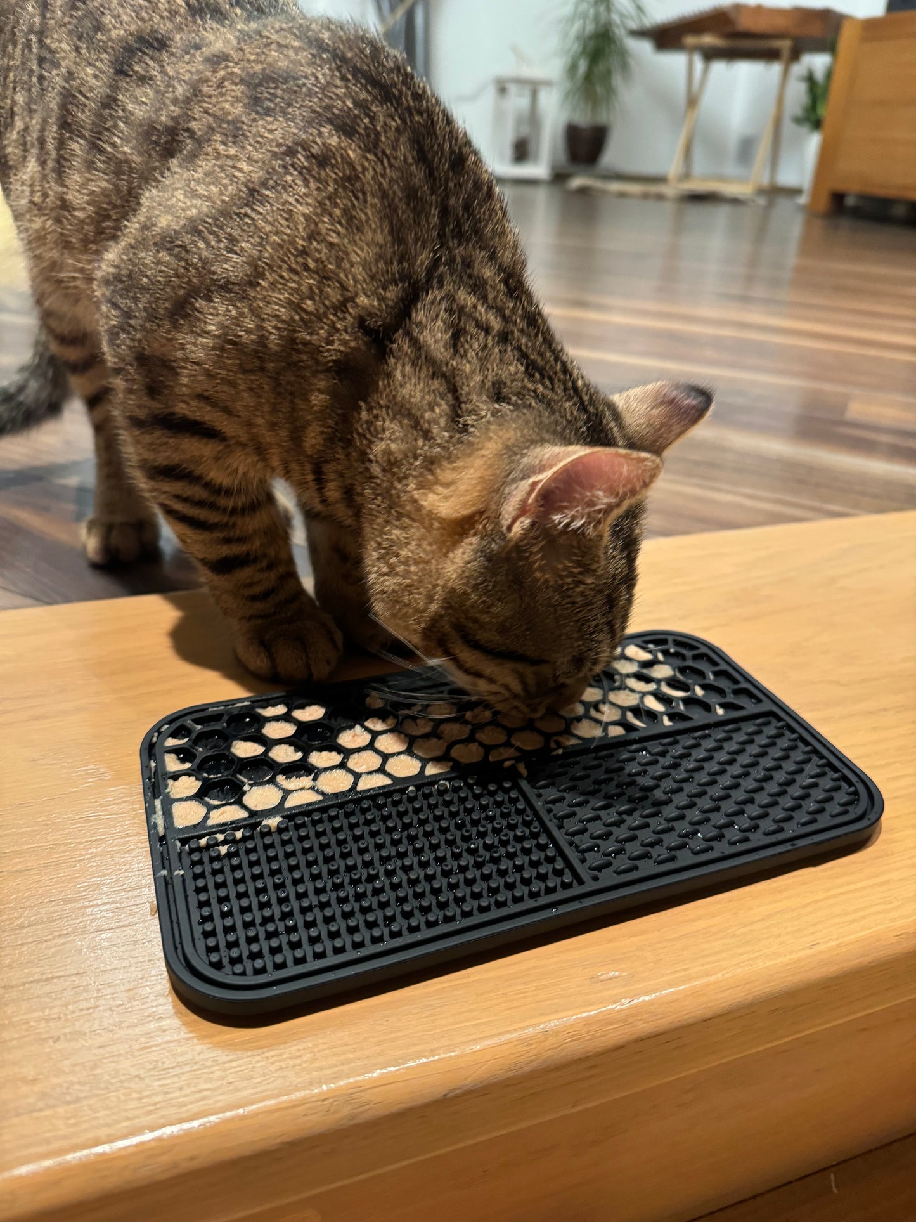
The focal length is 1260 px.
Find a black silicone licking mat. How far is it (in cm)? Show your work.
Pixel: (466, 815)
Endpoints: (154, 870), (844, 760)
Apparent size = √((844 - 154)² + (870 - 760)²) = 699 px
Physical size ≈ 23.0 cm
Depth = focal length × physical size / apparent size = 1260 × 23.0 / 699 = 41.5 cm
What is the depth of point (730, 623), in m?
0.53
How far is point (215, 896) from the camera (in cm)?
37.7
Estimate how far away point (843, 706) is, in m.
0.48
